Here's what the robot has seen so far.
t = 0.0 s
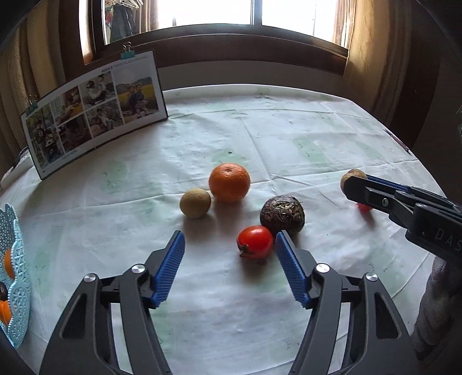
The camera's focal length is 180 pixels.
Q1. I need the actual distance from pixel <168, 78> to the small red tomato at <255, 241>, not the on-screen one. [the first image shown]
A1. 25.9 in

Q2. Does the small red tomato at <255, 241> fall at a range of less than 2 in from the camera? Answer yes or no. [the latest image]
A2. no

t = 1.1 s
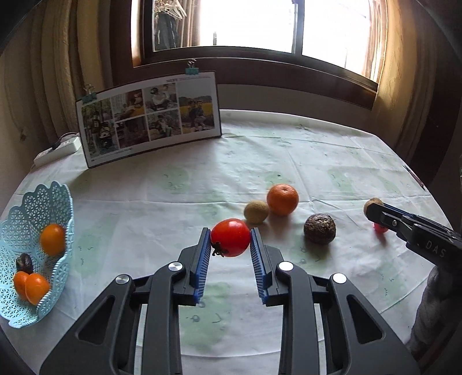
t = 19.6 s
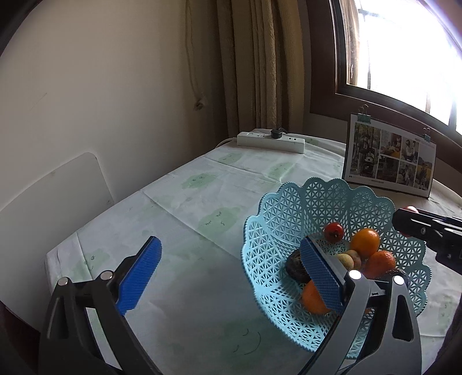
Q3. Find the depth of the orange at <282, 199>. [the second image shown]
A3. 7.7 in

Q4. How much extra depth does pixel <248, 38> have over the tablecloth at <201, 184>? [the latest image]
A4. 8.8 in

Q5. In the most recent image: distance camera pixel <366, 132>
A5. 10.4 in

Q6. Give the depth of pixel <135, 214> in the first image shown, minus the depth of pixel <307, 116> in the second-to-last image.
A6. -21.0 in

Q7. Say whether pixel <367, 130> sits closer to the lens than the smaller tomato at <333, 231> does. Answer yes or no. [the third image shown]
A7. no

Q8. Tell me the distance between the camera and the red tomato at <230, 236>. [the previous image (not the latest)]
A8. 4.2 in

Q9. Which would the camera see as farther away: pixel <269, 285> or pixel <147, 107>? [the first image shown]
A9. pixel <147, 107>

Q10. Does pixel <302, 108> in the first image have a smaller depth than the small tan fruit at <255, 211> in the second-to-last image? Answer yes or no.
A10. no

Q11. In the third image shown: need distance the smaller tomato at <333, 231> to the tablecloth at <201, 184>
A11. 9.1 in

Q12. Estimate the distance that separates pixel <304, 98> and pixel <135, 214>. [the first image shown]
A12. 18.0 in

